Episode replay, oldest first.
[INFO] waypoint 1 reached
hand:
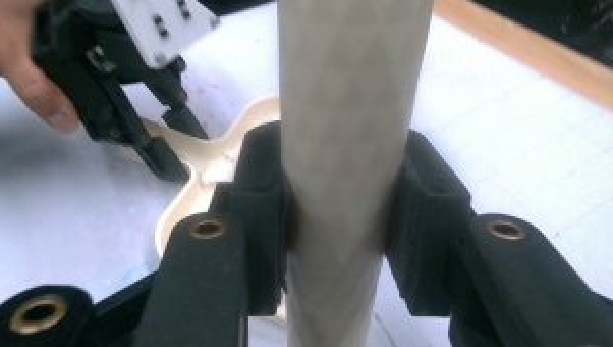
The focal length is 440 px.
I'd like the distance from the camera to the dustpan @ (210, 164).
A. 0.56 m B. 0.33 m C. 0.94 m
B.
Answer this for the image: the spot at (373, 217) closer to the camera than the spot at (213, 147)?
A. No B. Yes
B.
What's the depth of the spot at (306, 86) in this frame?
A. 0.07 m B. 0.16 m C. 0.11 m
A.
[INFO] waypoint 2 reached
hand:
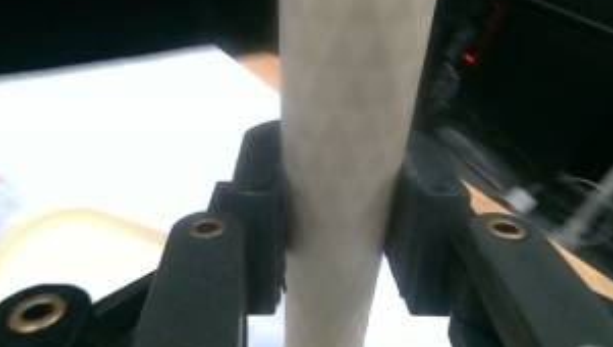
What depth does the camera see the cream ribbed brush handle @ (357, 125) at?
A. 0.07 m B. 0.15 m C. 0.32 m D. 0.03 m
A.
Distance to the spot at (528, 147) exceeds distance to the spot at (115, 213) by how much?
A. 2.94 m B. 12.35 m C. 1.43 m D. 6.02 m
C.
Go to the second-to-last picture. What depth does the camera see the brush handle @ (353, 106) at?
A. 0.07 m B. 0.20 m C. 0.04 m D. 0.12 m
A.
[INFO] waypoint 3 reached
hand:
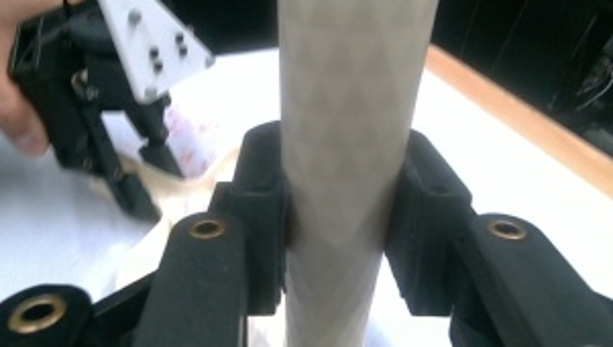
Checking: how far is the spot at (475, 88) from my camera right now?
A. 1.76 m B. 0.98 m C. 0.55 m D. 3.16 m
C.
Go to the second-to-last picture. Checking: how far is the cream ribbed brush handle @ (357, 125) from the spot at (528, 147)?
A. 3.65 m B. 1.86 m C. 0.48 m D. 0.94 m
B.
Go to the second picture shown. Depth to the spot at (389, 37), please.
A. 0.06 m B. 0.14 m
A.
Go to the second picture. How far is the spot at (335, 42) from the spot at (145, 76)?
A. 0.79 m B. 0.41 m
B.
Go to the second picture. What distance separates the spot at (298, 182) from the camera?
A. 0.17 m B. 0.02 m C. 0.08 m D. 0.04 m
C.
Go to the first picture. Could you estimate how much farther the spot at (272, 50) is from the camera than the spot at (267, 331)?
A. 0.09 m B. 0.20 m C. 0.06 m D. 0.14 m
B.
